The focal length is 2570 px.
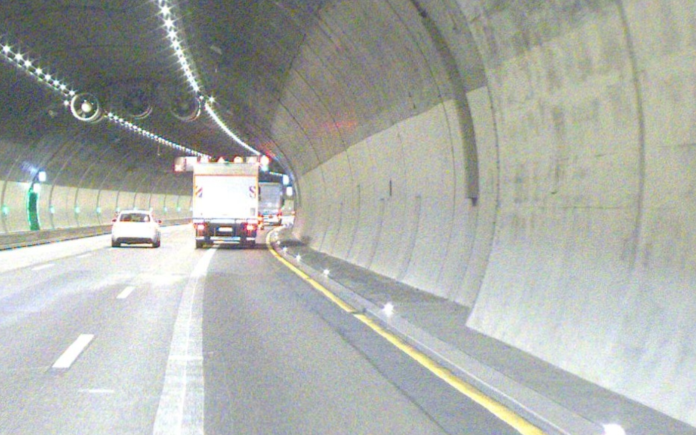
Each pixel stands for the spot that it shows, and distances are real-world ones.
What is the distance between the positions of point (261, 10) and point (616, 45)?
149 ft

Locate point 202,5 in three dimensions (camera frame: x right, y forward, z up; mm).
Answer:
(-4229, 74775, 6126)

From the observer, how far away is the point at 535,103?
27954 millimetres

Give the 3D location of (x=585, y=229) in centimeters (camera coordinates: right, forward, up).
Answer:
(224, 2445, -11)

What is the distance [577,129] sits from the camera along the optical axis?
82.2ft

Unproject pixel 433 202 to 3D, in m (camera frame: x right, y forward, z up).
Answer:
(1.60, 48.57, 0.28)

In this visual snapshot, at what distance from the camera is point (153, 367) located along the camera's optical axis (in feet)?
77.4

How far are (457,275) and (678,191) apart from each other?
20.7 m

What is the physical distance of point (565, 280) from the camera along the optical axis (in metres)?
25.0

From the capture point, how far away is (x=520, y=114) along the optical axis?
96.6ft

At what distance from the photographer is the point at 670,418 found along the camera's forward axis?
56.6ft

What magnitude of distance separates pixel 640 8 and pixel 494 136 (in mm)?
16287

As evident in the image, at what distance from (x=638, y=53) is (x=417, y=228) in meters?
31.6

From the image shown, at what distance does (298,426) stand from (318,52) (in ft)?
158

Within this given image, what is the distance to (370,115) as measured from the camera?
6313cm

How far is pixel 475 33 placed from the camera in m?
35.0

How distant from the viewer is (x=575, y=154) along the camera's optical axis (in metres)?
25.3

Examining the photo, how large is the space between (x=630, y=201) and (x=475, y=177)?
18.4m
